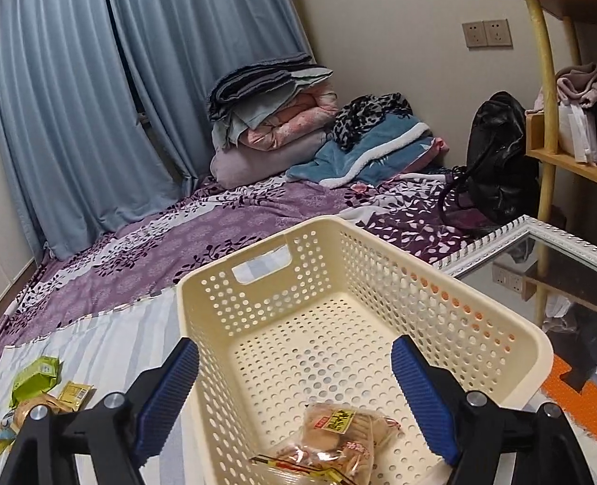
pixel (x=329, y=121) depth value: 119.8 centimeters
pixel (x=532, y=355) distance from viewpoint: 11.5 centimeters
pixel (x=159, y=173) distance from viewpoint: 130.8 centimeters
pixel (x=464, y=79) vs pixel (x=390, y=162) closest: pixel (x=464, y=79)
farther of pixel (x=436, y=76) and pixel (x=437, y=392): pixel (x=436, y=76)
